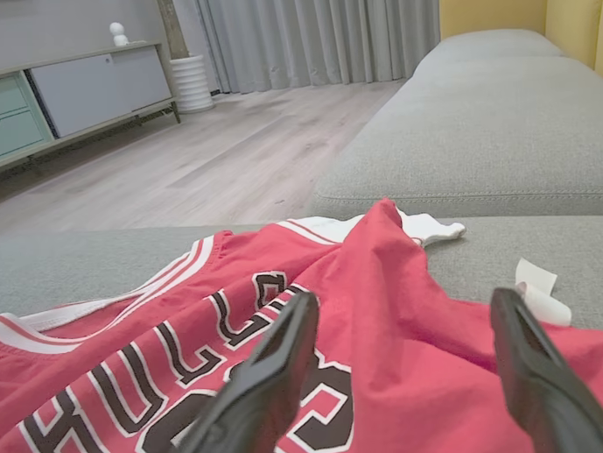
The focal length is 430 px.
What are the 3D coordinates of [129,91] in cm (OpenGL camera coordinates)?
(-94.7, 75.7, -278.3)

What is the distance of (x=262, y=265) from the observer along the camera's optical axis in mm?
321

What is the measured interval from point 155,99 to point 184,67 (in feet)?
1.527

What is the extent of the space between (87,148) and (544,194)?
287.9cm

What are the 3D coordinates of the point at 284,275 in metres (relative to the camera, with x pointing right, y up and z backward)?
(-0.010, -0.032, -0.285)

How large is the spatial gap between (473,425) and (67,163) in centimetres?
278.8

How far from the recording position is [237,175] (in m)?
1.898

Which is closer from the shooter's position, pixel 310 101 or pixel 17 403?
pixel 17 403

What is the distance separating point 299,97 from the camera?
3369mm

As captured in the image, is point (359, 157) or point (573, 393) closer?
point (573, 393)

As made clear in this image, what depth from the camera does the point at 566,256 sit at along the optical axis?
0.897 ft

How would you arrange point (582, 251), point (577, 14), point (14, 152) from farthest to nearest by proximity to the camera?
point (14, 152), point (577, 14), point (582, 251)

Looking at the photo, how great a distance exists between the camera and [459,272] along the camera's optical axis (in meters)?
0.278

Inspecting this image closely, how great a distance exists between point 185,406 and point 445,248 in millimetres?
207

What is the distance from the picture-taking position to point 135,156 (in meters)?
2.509

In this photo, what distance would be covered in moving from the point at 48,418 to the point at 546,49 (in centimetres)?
173.2

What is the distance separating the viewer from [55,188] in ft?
7.172

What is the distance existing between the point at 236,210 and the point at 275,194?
15.0 centimetres

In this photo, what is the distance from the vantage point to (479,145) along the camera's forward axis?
0.576 m

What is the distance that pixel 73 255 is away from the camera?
0.456 meters

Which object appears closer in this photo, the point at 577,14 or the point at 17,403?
the point at 17,403

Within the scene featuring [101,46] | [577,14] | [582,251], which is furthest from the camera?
[101,46]

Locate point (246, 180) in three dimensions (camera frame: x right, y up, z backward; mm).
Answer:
(-207, 179, -1813)
